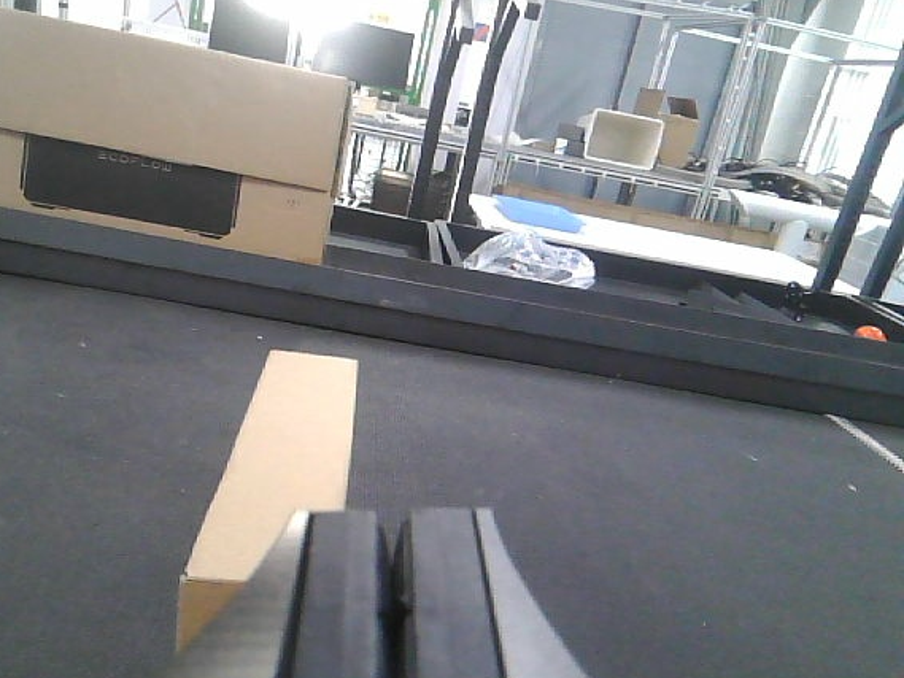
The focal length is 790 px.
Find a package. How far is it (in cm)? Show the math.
Position in the image: (57, 118)
Edge pixels: (109, 225), (143, 39)
Apparent span = sqrt((143 - 109)**2 + (225 - 39)**2) = 189 px
Actual span ~ 21.6 cm
Distance = focal length * actual span / apparent span = 790 * 21.6 / 189 = 90.3 cm
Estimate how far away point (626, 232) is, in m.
2.552
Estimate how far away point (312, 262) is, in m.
0.973
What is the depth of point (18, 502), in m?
0.533
